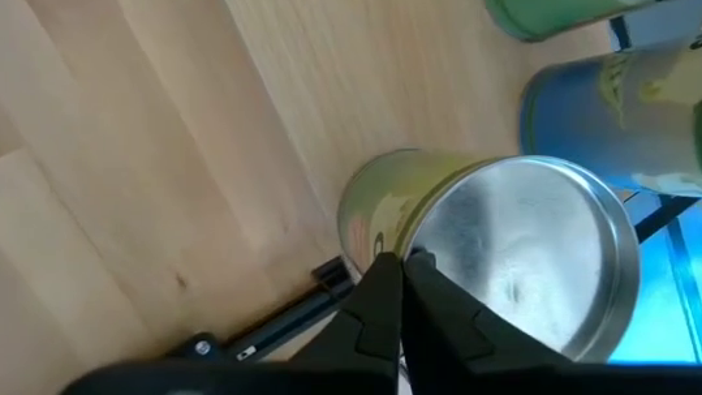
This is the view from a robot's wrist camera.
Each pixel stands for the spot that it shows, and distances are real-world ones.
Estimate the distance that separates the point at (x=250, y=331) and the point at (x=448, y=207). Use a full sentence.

In the real scene, the point at (x=250, y=331) and the point at (x=448, y=207) are separated by 25.9 cm, point to point.

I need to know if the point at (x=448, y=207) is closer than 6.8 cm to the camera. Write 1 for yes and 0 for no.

0

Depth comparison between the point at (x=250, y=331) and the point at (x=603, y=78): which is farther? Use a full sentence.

Of the point at (x=250, y=331) and the point at (x=603, y=78), the more distant from the viewpoint is the point at (x=250, y=331).

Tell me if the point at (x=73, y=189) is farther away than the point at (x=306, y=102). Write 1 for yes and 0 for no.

1

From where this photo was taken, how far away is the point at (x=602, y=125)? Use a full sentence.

The distance between the lens and the point at (x=602, y=125) is 18.4 cm.

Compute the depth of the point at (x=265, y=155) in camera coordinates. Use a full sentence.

From the lens, the point at (x=265, y=155) is about 32.8 cm away.

